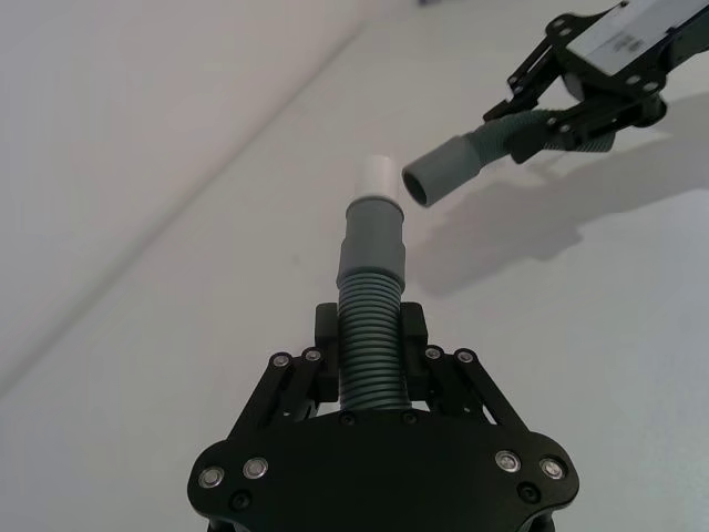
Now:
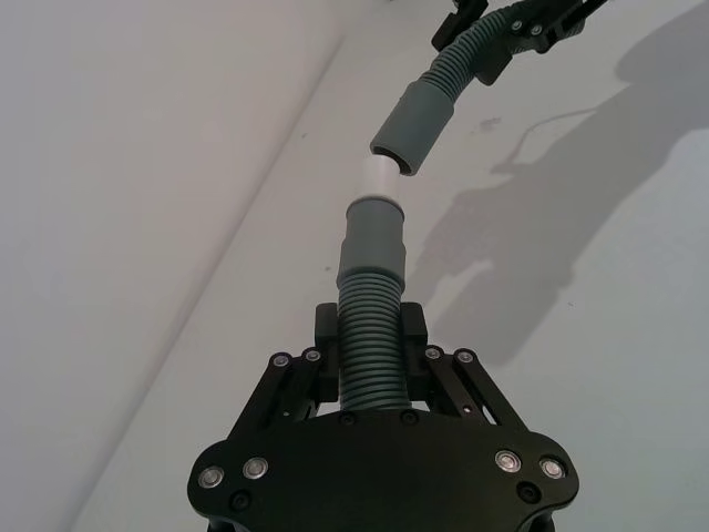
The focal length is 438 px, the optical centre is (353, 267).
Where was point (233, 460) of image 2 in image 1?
on the gripper
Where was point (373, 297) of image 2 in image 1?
moved
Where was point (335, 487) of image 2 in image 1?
on the gripper
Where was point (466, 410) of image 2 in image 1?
on the gripper
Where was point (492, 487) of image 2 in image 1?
on the gripper
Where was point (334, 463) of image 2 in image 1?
on the gripper
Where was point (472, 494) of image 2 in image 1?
on the gripper
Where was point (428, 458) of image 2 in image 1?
on the gripper
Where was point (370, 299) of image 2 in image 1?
moved
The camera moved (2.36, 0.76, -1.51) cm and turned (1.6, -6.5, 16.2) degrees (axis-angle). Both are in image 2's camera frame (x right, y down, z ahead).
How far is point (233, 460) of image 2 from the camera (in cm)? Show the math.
Match in image 1: it moves with the camera, so can't triangulate
Estimated depth ≈ 10.6 cm
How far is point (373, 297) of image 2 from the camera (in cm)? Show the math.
Match in image 1: it moved, so can't triangulate
Estimated depth ≈ 16.4 cm
